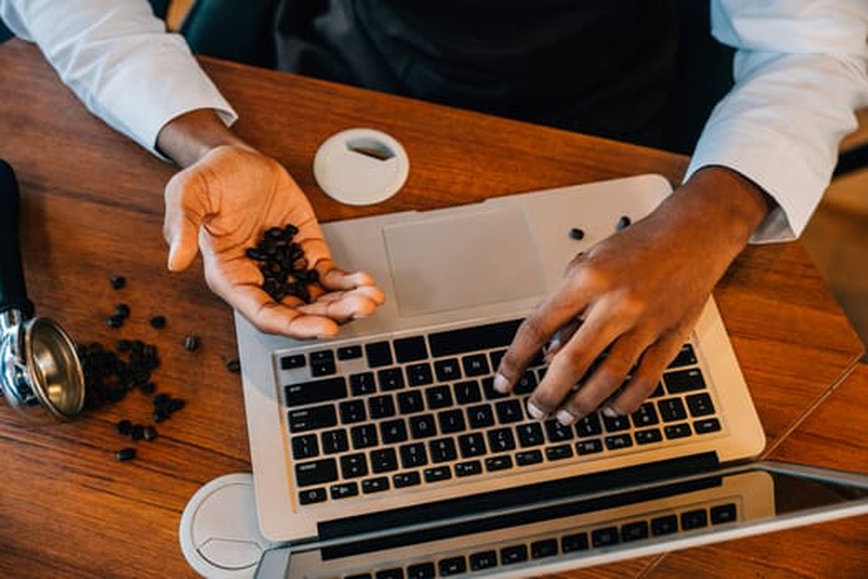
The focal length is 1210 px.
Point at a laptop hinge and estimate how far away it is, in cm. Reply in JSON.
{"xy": [521, 502], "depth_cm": 75.4}
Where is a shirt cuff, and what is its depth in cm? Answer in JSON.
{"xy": [156, 91], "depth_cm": 85.6}
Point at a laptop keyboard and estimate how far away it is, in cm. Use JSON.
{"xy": [453, 416], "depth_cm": 77.4}
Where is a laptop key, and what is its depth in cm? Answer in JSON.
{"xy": [473, 338], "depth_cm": 79.5}
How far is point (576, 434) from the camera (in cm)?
77.3
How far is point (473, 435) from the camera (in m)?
0.77
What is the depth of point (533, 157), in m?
0.87
